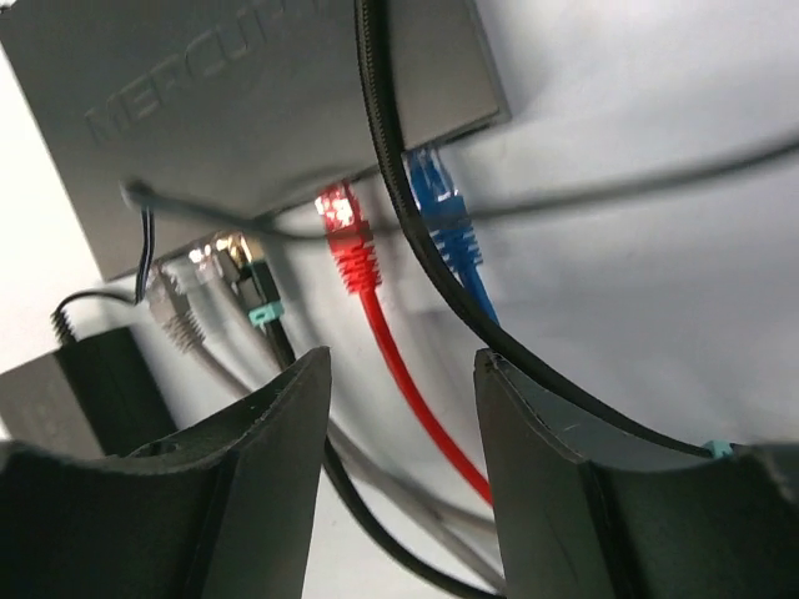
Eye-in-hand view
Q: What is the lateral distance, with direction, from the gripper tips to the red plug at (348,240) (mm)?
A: 17 mm left
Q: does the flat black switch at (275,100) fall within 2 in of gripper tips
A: No
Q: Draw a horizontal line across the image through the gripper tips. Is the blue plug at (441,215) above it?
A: Yes
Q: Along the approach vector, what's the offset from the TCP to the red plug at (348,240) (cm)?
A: 3.6 cm
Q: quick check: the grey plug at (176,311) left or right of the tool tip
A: Left
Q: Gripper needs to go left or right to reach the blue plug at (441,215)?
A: Right
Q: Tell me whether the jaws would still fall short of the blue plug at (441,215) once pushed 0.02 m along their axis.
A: Yes
